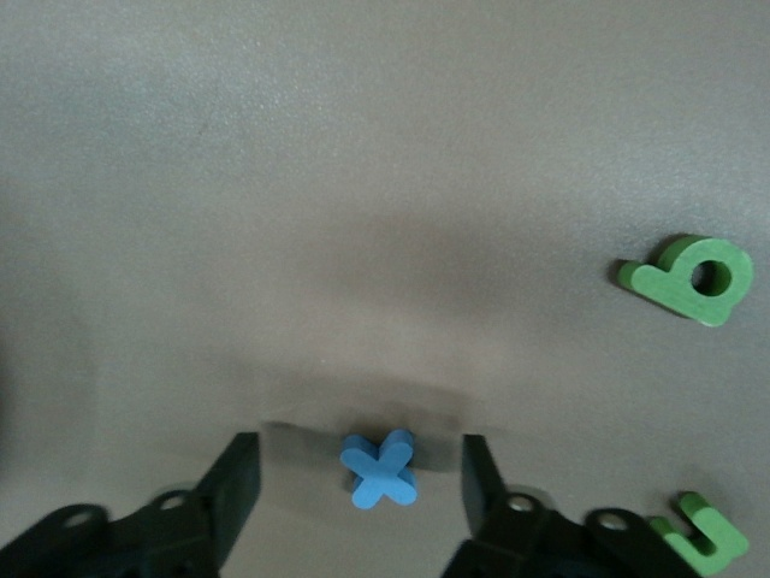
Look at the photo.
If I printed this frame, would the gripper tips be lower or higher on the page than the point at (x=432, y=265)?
lower
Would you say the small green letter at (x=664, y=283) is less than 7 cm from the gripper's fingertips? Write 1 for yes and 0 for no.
0
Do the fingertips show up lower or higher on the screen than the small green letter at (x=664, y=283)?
lower
